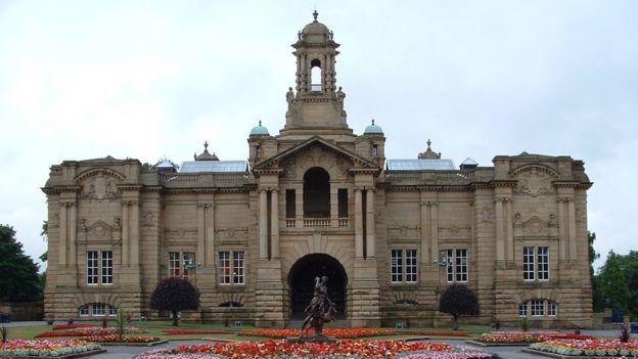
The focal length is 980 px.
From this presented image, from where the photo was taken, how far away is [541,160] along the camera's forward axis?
77.0 meters

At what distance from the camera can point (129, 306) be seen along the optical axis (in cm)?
7550

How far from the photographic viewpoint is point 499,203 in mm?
76188

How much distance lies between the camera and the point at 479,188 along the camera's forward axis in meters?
77.1

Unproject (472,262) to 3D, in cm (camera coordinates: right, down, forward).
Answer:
(1220, 657, 7788)

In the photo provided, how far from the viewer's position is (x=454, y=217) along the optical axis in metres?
78.6

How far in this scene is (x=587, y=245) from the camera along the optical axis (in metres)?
77.6

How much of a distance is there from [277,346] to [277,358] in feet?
14.2

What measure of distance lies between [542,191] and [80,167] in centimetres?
3638

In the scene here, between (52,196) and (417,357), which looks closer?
(417,357)

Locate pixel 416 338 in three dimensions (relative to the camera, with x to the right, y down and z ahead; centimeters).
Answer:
(560, 909, 5631)

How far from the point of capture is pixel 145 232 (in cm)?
7725

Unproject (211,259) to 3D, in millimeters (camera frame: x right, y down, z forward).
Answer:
(-8628, 6379, 78562)

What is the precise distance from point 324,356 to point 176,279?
33672 millimetres

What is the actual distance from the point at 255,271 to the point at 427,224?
14230 millimetres

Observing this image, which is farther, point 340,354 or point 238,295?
point 238,295

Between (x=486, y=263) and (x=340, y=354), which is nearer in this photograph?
(x=340, y=354)

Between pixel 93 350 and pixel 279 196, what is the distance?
97.4 feet

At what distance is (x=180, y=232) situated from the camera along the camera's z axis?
259ft

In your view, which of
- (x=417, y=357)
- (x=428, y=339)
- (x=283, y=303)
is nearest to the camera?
(x=417, y=357)

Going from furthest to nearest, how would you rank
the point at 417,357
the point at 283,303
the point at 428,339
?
the point at 283,303
the point at 428,339
the point at 417,357

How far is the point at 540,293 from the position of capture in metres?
75.7

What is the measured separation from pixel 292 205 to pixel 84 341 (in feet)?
98.1
